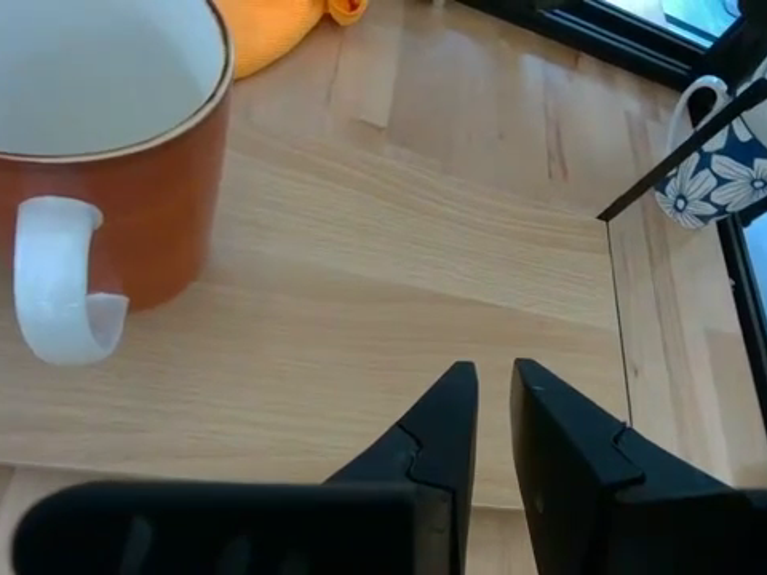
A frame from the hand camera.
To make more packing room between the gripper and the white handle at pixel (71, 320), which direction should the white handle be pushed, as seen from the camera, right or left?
left

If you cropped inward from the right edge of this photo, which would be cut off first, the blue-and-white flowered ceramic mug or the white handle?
the blue-and-white flowered ceramic mug

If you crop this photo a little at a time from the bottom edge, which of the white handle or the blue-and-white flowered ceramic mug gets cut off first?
the white handle

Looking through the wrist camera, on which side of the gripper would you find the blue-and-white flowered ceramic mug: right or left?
right

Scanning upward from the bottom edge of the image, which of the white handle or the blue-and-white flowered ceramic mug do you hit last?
the blue-and-white flowered ceramic mug

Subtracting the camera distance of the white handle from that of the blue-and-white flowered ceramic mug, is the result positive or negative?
positive

